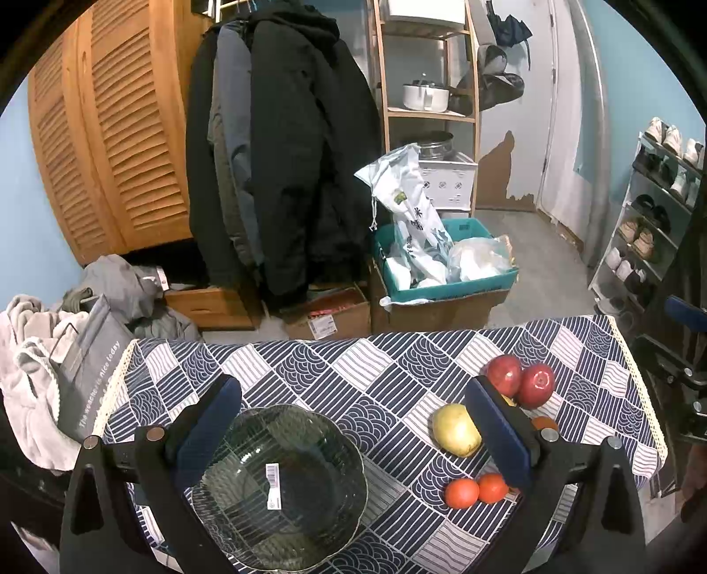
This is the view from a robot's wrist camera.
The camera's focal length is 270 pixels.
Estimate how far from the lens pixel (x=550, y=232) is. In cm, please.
around 144.4cm
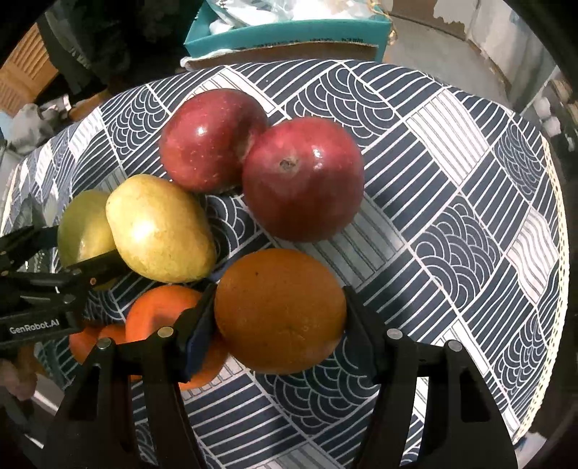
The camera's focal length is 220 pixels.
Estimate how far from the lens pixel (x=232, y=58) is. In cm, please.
around 28.8cm
